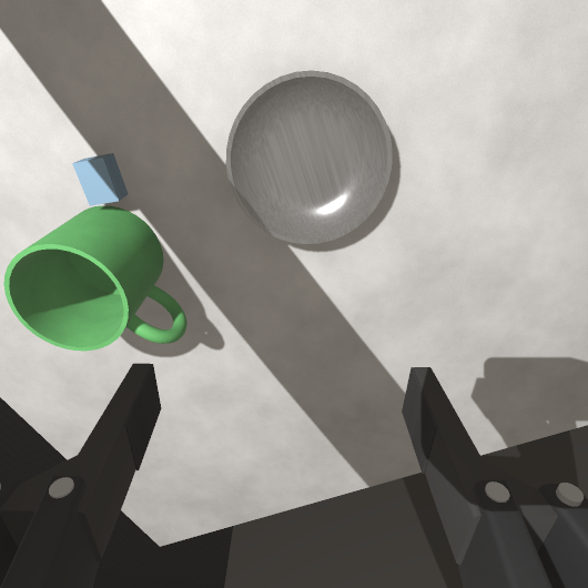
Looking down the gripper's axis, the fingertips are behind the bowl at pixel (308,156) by 19.9 cm.
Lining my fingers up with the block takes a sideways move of 12.4 cm to the left.
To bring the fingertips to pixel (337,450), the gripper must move 5.3 cm to the right, 25.7 cm down and 19.9 cm forward.
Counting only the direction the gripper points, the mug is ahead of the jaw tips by 19.0 cm.
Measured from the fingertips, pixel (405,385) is 28.3 cm away.
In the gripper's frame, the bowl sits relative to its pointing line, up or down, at 3.1 cm up.
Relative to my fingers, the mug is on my left.
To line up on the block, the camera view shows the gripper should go up.
